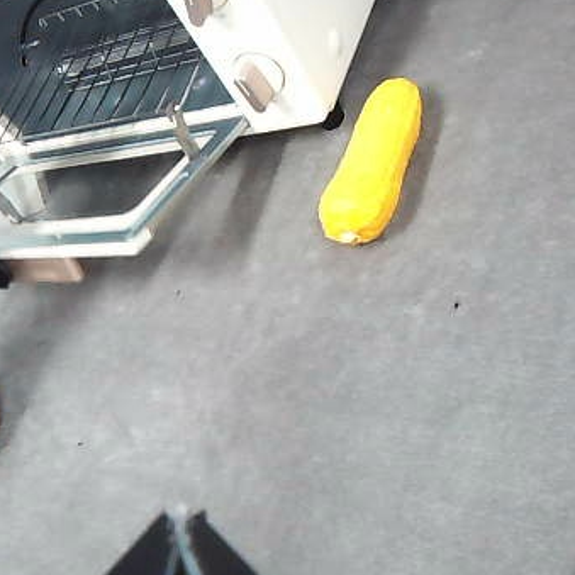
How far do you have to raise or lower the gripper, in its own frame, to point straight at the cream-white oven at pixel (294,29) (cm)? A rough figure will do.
11 cm up

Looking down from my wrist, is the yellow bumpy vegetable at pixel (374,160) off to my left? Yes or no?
no

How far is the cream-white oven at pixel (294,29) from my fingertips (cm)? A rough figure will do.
44 cm

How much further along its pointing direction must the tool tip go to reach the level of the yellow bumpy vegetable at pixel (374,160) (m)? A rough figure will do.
0.38 m

